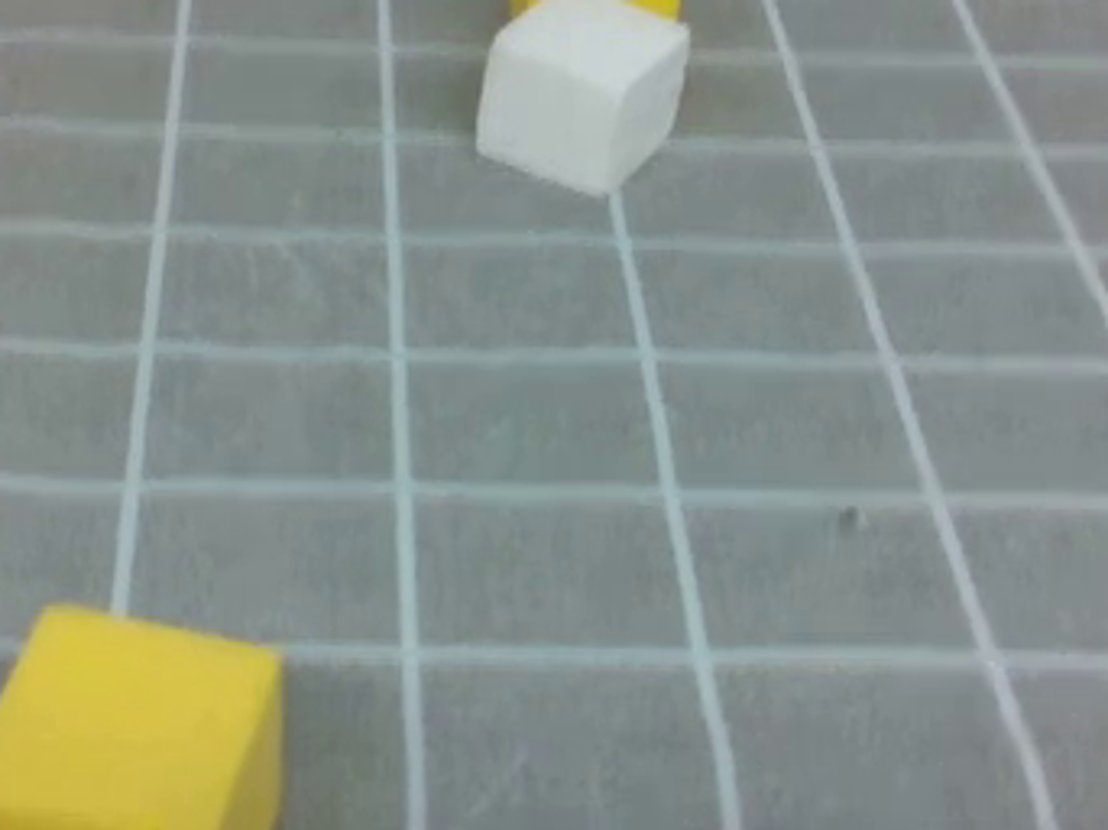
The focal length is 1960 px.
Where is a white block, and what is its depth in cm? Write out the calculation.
Location: (588, 72)
Edge pixels: (490, 60), (672, 120)
Apparent size = √((672 - 490)² + (120 - 60)²) = 192 px
Actual size ≈ 4.4 cm
Distance = focal length × actual size / apparent size = 1960 × 4.4 / 192 = 44.9 cm
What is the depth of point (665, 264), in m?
0.414
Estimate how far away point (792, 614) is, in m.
0.340
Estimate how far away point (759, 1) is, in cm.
50.0
